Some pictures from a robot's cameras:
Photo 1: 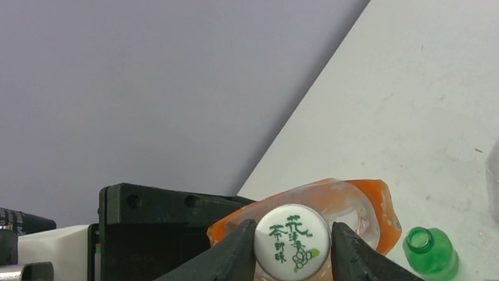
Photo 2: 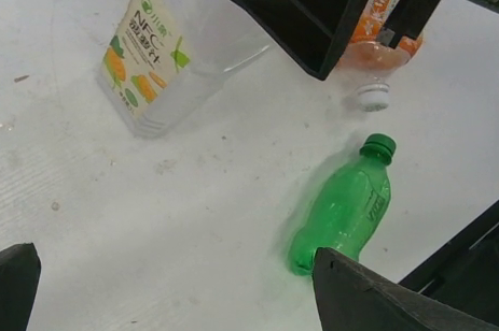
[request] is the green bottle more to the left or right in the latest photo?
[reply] right
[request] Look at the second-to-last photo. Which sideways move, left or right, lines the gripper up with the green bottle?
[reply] right
